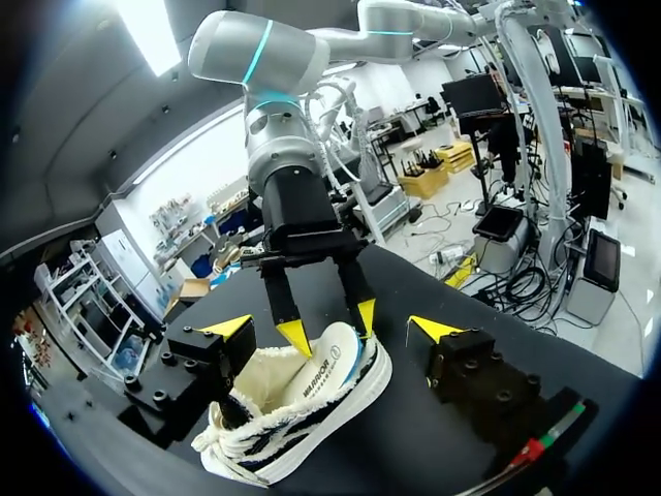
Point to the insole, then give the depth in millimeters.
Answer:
(325, 370), 171 millimeters

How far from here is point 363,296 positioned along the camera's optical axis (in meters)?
0.220

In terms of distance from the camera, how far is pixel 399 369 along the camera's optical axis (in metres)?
0.192

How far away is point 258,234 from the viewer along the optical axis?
1.460 m

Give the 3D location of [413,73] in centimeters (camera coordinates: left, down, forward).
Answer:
(-237.0, -492.4, 464.9)

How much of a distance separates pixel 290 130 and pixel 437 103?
6.876m

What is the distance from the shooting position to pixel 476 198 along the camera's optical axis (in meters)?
1.637

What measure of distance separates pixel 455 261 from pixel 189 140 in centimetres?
486.6

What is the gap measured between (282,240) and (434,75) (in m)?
7.189

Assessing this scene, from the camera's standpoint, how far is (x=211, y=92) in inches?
120.00

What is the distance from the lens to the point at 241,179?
4.128 metres

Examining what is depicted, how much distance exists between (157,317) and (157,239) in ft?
6.164

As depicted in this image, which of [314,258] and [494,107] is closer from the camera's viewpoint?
[314,258]

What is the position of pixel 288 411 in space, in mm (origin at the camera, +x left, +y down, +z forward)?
(31, 120, 118)

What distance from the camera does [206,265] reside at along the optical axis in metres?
3.583

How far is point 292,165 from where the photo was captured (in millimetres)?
228

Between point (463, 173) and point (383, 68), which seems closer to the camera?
point (463, 173)

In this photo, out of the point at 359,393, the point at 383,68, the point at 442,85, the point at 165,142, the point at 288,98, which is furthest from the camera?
the point at 383,68
